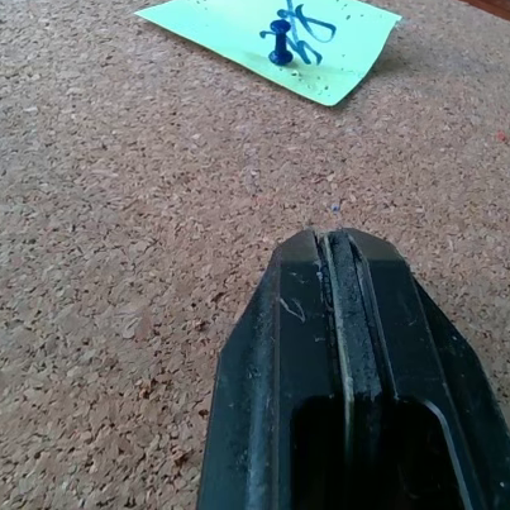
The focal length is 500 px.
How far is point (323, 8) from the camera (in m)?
0.185
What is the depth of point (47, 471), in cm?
7.7
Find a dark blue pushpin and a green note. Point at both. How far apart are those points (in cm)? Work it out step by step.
Dark blue pushpin: pixel (280, 55), depth ≈ 16.1 cm
Green note: pixel (337, 36), depth ≈ 17.7 cm
Difference in the image plane ≈ 2.4 cm
Depth difference = 17.7 - 16.1 = 1.6 cm
Distance = √(difference in the image plane² + depth difference²) = √(2.4² + 1.6²) = 2.9 cm
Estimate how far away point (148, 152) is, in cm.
12.7
